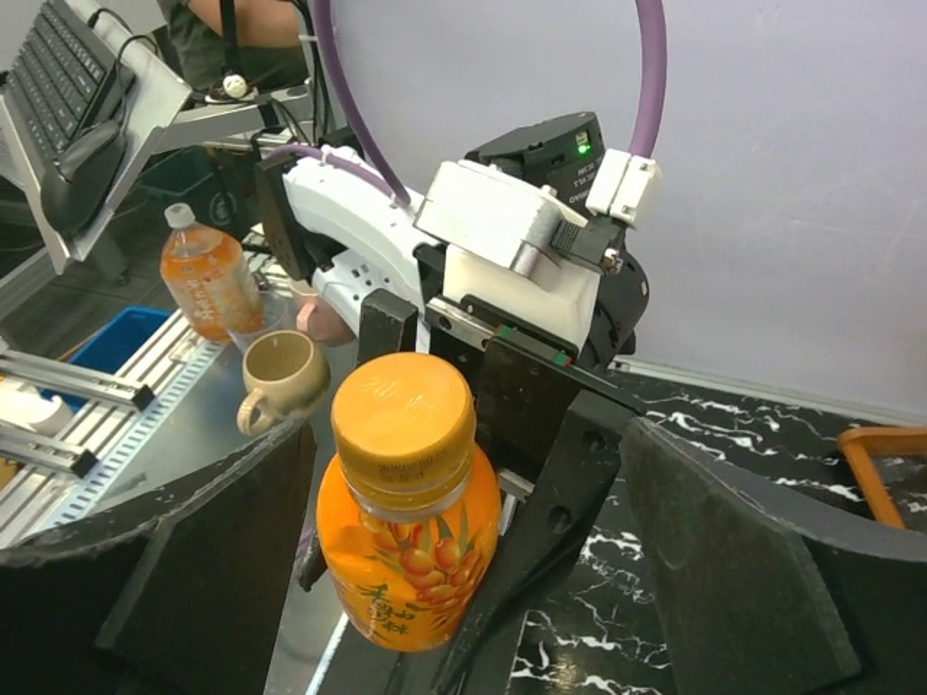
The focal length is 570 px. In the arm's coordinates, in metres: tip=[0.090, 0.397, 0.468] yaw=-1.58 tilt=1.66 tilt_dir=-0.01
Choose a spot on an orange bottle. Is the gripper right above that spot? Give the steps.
Orange bottle: pixel (407, 513)
Where the gripper would land: (462, 432)
Gap right in the image ≈ -0.017 m
Gap up in the image ≈ -0.010 m
Image right, in the arm's axes = (cos(yaw), sin(yaw)) = (cos(-1.58), sin(-1.58)) = (-0.009, -1.000)
Image up, in the arm's axes = (-sin(yaw), cos(yaw)) = (1.000, -0.009)
Move = gap right · image right + gap up · image up = -0.017 · (-0.009, -1.000) + (-0.010) · (1.000, -0.009) = (-0.010, 0.017) m
Goal = tip + move = (0.090, 0.397) + (-0.010, 0.017) = (0.080, 0.414) m
Distance to move = √((-0.010)² + 0.017²) = 0.01972 m
Lined up (within 0.02 m)? 0.01972 < 0.02, so yes
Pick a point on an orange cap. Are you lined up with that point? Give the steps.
Orange cap: pixel (403, 416)
Where the gripper would land: (462, 432)
Gap right in the image ≈ -0.016 m
Gap up in the image ≈ 0.003 m
Image right, in the arm's axes = (cos(yaw), sin(yaw)) = (cos(-1.58), sin(-1.58)) = (-0.009, -1.000)
Image up, in the arm's axes = (-sin(yaw), cos(yaw)) = (1.000, -0.009)
Move = gap right · image right + gap up · image up = -0.016 · (-0.009, -1.000) + 0.003 · (1.000, -0.009) = (0.003, 0.016) m
Goal = tip + move = (0.090, 0.397) + (0.003, 0.016) = (0.093, 0.413) m
Distance to move = √(0.003² + 0.016²) = 0.016 m
Lined up (within 0.02 m)? 0.016 < 0.02, so yes
